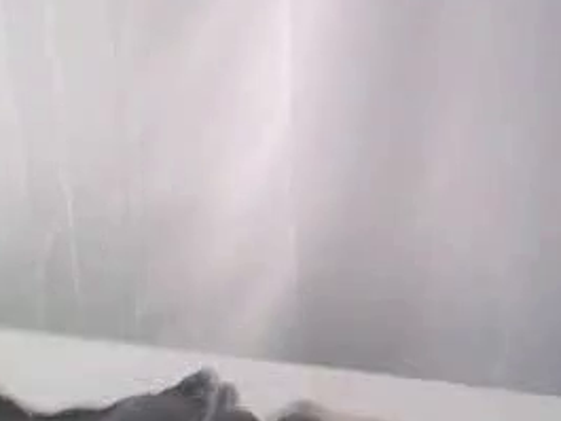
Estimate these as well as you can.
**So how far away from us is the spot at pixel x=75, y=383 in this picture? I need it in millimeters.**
About 799 mm

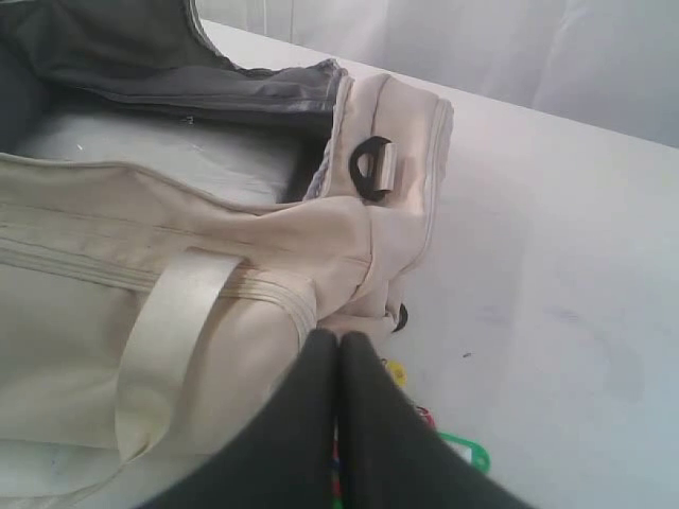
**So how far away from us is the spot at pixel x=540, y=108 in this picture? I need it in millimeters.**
About 766 mm

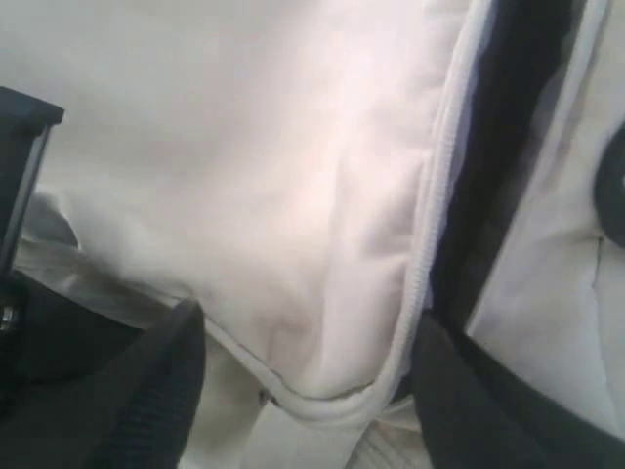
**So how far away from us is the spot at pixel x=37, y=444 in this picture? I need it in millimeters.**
About 60 mm

